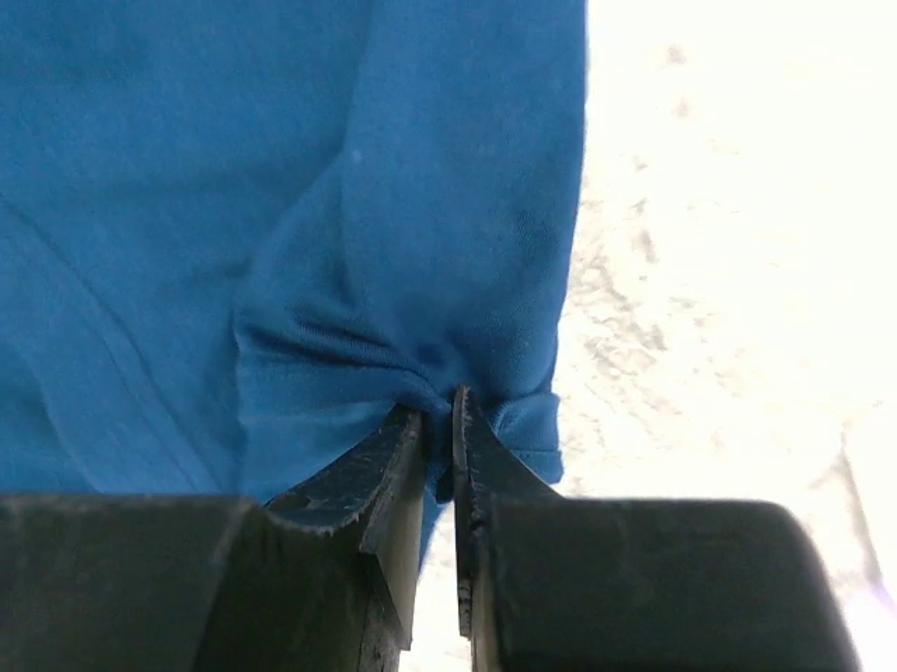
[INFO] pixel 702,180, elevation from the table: 0.000 meters
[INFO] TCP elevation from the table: 0.039 meters
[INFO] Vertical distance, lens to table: 0.159 meters
